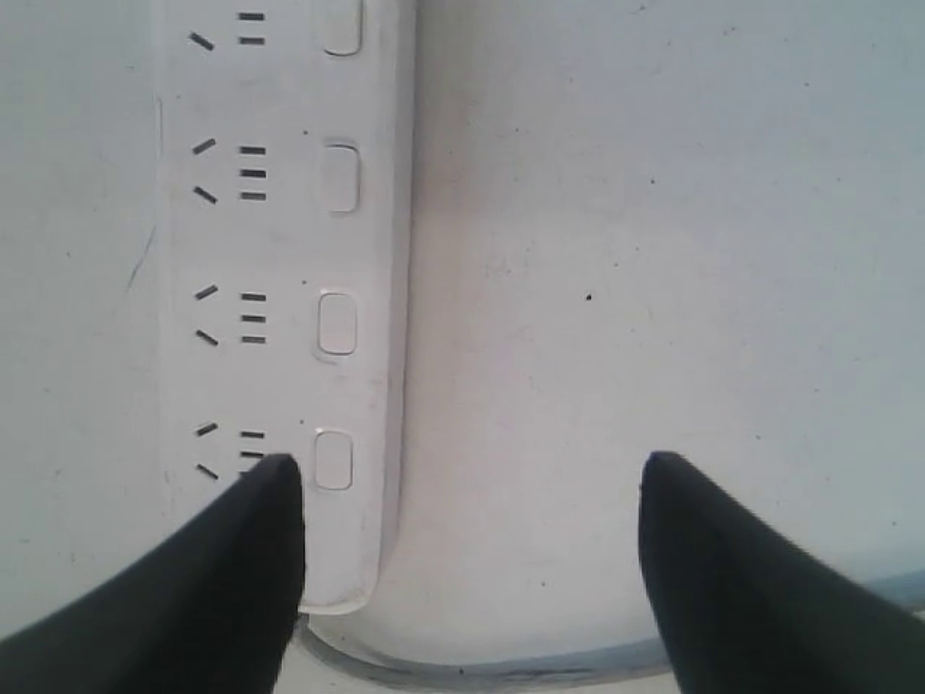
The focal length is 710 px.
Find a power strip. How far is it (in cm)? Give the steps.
Position in the image: (289, 219)
Edge pixels: (159, 307), (406, 307)
Size in pixels = 406 - 159 = 247 px
Real size ≈ 7.6 cm
Depth = focal length · real size / size in pixels = 710 · 7.6 / 247 = 21.8 cm
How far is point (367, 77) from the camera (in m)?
0.201
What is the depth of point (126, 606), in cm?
7.4
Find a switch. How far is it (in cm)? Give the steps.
Position in the image: (334, 460)
Edge pixels: (333, 431), (333, 489)
Size in pixels = 489 - 431 = 58 px
Real size ≈ 1.8 cm
Depth = focal length · real size / size in pixels = 710 · 1.8 / 58 = 22.0 cm
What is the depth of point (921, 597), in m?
0.222
